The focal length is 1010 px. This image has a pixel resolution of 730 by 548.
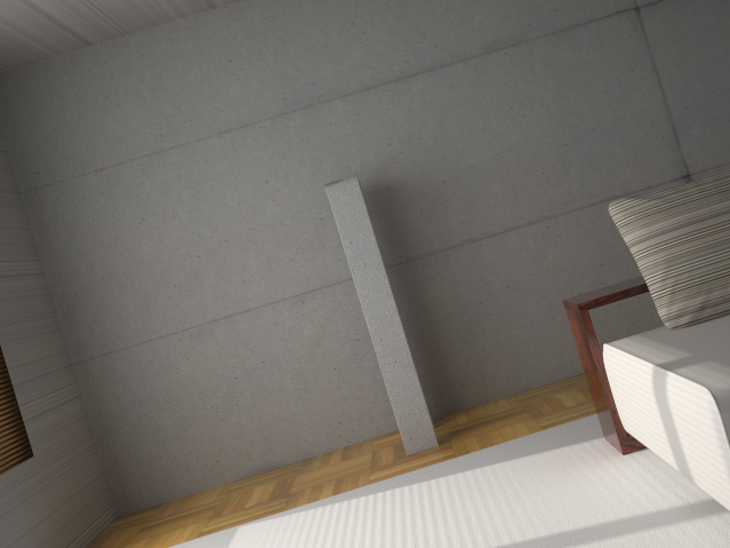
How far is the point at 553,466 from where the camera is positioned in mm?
4768

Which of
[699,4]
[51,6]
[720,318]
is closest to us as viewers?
[720,318]

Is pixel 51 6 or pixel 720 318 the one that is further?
pixel 51 6

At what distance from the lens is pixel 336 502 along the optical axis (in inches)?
214

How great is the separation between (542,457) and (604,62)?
3.13 m

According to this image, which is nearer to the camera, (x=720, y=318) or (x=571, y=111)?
(x=720, y=318)

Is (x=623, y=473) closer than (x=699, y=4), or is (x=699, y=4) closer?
(x=623, y=473)

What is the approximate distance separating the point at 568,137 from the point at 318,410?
2552 mm

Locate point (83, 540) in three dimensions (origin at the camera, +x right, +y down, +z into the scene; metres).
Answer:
(-1.72, 1.63, 6.34)

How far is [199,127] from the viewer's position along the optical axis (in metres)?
6.98

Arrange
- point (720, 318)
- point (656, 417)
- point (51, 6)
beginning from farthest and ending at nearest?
1. point (51, 6)
2. point (720, 318)
3. point (656, 417)

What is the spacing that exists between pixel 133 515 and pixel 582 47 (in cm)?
442

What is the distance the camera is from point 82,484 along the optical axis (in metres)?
6.59

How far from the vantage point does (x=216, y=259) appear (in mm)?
6996

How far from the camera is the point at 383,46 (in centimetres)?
693

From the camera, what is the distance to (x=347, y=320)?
22.9 feet

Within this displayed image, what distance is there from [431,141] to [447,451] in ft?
7.31

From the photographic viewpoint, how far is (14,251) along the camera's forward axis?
21.7 feet

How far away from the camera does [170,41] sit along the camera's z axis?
6969 millimetres

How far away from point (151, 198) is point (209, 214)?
0.41 metres

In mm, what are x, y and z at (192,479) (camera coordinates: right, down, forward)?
(-1177, 1405, 7038)

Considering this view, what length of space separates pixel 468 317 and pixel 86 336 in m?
2.63

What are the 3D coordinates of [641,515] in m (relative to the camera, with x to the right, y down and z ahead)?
(1.02, 0.88, 3.70)
